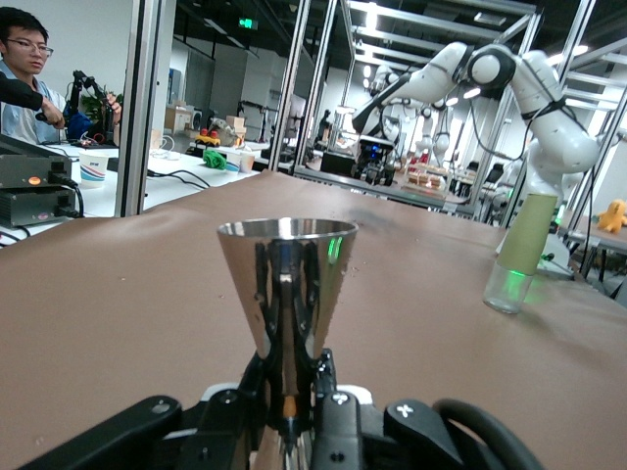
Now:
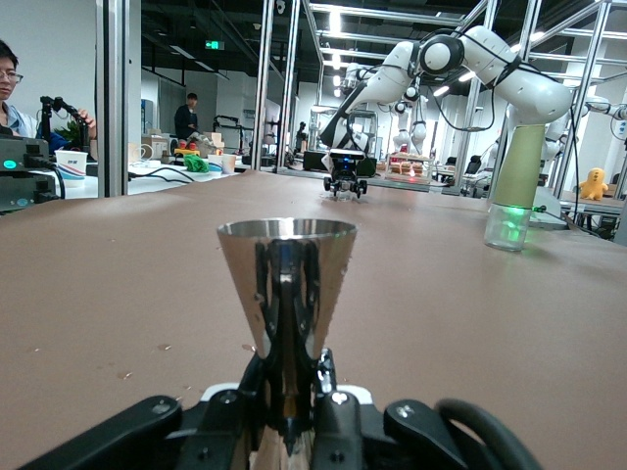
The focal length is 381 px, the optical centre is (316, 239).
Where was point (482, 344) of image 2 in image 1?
hidden
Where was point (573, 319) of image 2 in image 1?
[546, 425]
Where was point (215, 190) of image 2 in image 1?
[229, 201]
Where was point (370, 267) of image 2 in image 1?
[363, 333]
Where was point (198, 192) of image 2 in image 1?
[212, 204]
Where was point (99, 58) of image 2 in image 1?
[128, 84]
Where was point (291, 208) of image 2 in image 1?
hidden
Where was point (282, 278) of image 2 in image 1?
moved
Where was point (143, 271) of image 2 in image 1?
[147, 329]
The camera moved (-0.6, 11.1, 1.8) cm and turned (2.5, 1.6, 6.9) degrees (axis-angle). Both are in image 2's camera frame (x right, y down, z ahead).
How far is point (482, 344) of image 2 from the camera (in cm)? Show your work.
Same point in image 1: hidden, so can't triangulate
Depth ≈ 32.9 cm
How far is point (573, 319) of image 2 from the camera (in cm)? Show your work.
Same point in image 1: (546, 425)
Lens distortion: small
Without the rotation = (546, 425) rotated by (-2.5, -1.6, -6.9) degrees = (558, 414)
Parallax in y = 414 − 319 = 95 px
Pixels from centre = 414 − 239 = 175 px
Depth = (focal length × move down − pixels from centre × move ahead) / parallax = (381 × 11.1 − 175 × 1.8) / 95 = (4229.1 − 315) / 95 = 3914.1 / 95 = 41.2 cm
